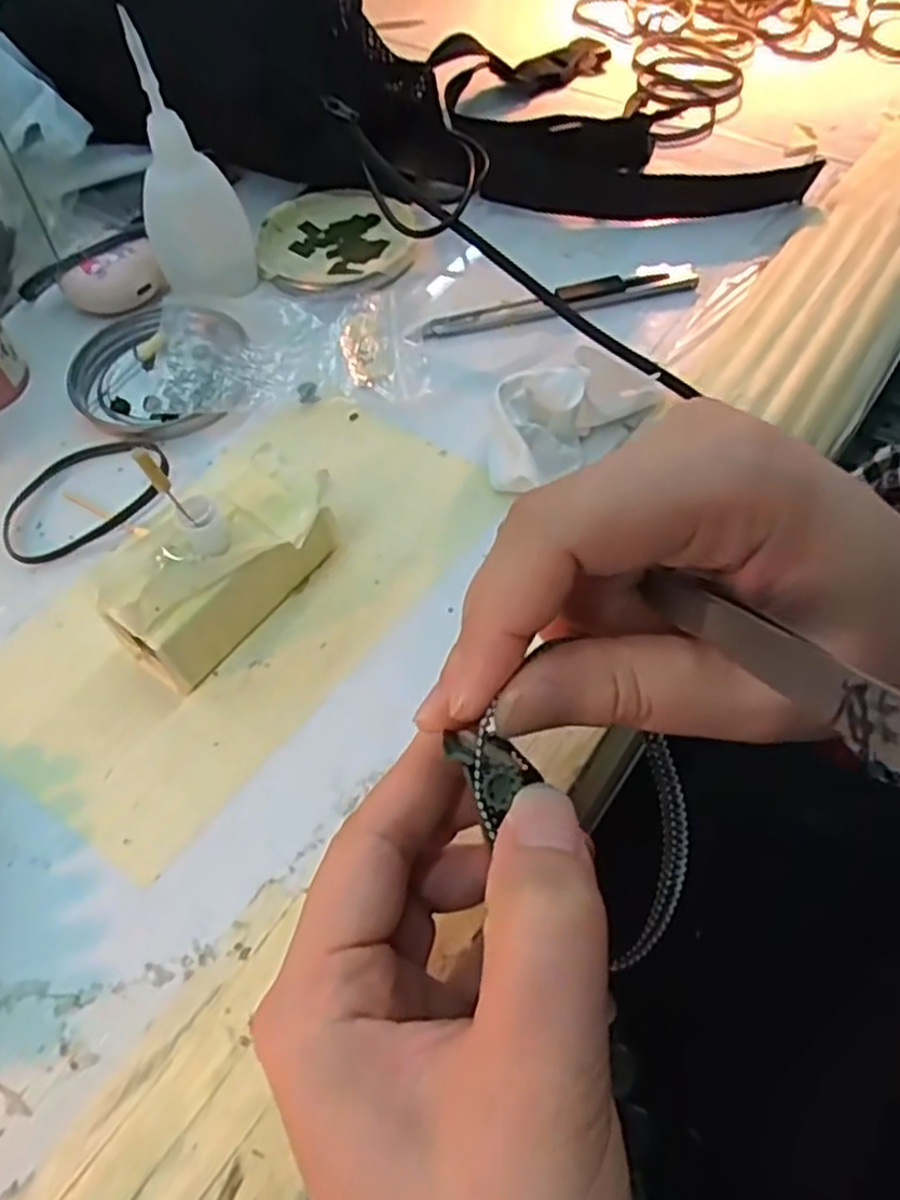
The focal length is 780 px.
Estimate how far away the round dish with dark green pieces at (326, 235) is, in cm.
39.5
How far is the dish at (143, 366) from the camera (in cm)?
34.9
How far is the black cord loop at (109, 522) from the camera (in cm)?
31.6
